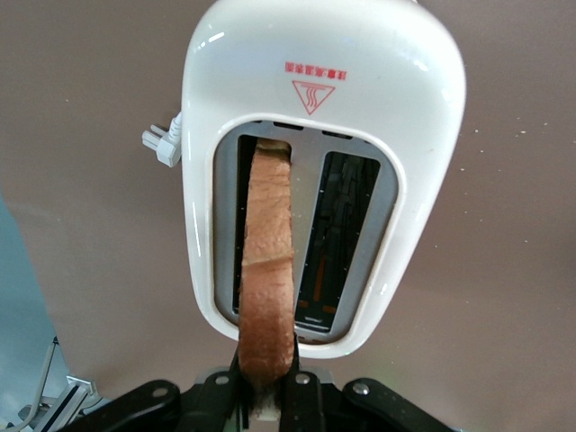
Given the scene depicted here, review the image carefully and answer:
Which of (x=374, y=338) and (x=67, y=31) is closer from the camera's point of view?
(x=67, y=31)

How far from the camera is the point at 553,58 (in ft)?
0.834

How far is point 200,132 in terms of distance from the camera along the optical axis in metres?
0.159

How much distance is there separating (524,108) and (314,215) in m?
0.217

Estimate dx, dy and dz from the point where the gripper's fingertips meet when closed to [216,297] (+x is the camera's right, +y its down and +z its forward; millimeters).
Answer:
(-37, -13, 59)

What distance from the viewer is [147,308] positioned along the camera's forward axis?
518 millimetres

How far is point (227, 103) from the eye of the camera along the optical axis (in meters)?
0.148

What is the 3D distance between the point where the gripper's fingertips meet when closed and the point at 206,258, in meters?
0.068

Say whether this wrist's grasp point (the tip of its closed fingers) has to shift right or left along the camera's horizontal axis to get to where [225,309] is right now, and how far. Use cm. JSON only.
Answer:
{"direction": "left", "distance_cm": 3.3}

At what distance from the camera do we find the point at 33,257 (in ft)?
1.631

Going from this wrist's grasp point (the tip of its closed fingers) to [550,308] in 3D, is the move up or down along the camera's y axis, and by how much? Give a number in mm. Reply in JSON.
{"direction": "down", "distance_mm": 37}

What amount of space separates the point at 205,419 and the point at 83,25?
13.44 inches

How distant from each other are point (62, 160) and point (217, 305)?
11.36 inches

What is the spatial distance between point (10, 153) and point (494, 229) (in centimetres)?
53.0

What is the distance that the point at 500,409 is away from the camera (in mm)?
510

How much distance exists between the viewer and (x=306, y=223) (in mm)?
183

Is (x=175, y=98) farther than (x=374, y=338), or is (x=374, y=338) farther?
(x=374, y=338)

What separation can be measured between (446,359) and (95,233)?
492 millimetres

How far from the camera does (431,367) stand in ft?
1.583

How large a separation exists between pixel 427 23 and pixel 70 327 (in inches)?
26.70

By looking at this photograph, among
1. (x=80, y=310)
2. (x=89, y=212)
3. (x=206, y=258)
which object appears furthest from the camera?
(x=80, y=310)

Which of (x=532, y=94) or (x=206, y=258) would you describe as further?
(x=532, y=94)

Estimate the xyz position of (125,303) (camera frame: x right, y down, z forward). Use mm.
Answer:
(-249, 126, 522)

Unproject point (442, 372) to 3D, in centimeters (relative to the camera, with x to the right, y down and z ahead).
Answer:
(21.1, 21.3, 48.4)

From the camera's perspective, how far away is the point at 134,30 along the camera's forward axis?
0.962ft

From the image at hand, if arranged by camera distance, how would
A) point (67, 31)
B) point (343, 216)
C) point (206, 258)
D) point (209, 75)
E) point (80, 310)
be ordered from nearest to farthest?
point (209, 75), point (343, 216), point (206, 258), point (67, 31), point (80, 310)

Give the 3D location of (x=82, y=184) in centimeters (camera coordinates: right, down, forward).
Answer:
(-24.3, -4.1, 40.2)
